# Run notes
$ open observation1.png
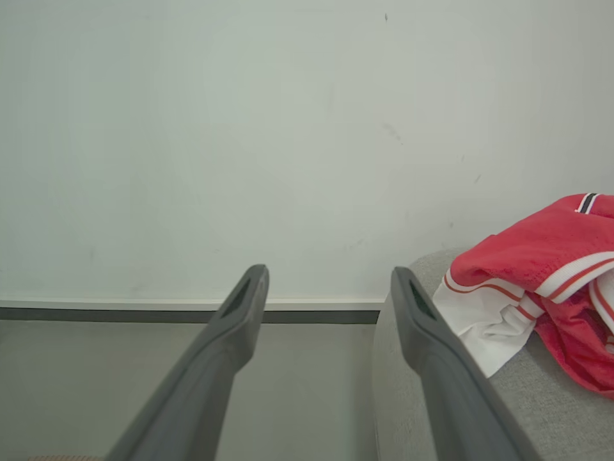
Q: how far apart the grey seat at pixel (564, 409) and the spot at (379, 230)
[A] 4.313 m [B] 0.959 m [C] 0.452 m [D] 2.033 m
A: [C]
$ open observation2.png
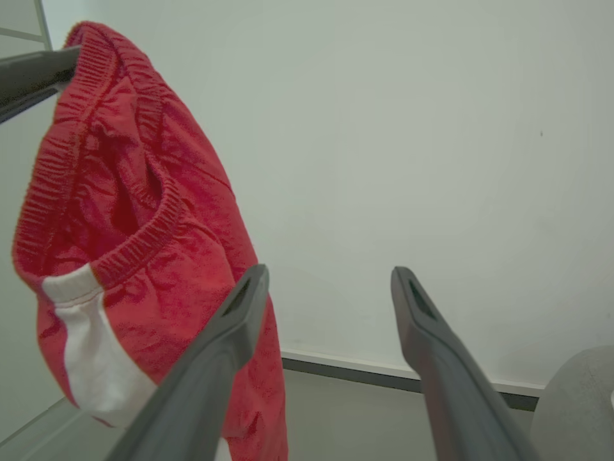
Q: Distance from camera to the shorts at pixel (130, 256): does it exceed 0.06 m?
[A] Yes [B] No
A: [A]
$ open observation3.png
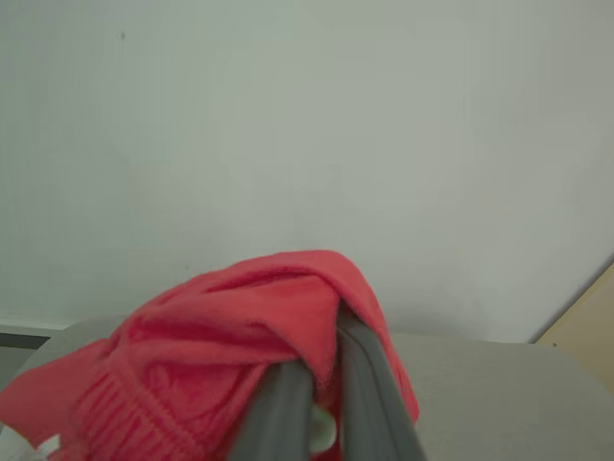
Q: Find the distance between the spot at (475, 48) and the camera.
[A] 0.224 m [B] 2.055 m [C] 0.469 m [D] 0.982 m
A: [C]
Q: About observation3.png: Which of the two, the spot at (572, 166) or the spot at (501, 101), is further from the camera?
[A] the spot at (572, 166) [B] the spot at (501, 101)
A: [A]
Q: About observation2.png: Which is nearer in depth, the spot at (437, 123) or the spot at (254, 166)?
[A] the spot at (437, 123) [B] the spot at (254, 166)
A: [A]
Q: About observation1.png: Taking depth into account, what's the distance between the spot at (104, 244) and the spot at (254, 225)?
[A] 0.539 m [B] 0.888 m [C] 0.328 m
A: [C]
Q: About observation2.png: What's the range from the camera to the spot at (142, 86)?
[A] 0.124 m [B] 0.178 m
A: [B]
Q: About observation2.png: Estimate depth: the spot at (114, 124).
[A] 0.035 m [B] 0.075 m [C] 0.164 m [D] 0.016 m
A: [C]
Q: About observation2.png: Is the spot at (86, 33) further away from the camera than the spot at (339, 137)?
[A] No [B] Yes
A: [A]
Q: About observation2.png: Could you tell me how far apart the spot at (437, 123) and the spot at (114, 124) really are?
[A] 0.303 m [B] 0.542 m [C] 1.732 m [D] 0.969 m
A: [B]
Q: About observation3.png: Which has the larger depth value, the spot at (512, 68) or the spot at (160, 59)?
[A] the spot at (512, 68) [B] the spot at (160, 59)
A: [A]
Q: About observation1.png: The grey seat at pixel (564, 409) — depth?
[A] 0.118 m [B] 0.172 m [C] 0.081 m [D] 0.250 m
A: [B]
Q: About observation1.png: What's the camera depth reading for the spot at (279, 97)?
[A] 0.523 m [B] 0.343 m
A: [A]
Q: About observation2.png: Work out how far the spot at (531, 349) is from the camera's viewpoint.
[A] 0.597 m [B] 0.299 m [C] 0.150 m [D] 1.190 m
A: [A]
